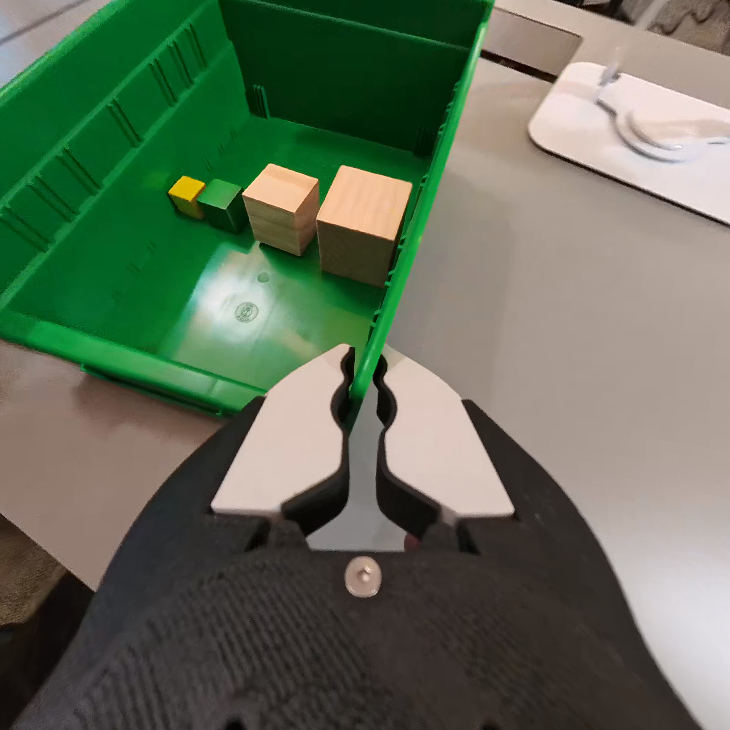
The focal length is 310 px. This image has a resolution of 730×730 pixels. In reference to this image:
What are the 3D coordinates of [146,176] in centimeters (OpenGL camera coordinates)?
(-15.4, 13.3, -21.6)

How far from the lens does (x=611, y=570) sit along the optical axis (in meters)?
0.056

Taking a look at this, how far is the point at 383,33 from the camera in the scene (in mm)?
223

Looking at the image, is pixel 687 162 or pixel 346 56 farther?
pixel 687 162

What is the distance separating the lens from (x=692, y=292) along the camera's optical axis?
9.64 inches

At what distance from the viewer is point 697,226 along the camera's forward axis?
271 mm

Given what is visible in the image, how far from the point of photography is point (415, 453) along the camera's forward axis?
7.8 cm

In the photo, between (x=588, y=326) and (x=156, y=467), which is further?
(x=588, y=326)

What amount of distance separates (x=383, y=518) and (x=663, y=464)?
0.183 meters

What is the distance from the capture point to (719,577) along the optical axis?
174mm

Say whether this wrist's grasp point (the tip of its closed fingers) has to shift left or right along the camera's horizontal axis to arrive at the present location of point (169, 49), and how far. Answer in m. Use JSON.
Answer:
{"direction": "left", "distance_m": 0.133}

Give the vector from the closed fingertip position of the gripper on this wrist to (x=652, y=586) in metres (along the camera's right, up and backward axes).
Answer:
(0.161, -0.131, -0.026)

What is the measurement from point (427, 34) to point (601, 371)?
27.0cm

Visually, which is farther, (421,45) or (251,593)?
(421,45)

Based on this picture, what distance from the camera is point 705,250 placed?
0.261 m

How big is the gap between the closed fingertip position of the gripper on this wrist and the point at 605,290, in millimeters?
221

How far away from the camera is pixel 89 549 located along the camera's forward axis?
6.66 inches

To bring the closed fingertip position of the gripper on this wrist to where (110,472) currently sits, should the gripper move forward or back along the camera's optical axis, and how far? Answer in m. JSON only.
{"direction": "forward", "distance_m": 0.038}

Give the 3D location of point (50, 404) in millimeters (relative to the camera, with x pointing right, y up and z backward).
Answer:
(-201, -25, -196)

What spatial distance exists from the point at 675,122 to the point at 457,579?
471 mm

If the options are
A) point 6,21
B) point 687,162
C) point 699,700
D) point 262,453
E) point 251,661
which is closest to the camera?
point 251,661

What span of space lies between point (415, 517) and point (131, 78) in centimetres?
29.5

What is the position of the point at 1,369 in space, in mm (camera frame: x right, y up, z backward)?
(-241, -3, -203)

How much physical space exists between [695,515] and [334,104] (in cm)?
40.3

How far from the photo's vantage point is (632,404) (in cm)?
21.0

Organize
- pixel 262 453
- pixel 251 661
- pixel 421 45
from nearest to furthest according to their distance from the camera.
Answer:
pixel 251 661 < pixel 262 453 < pixel 421 45

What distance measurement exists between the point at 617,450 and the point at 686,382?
80mm
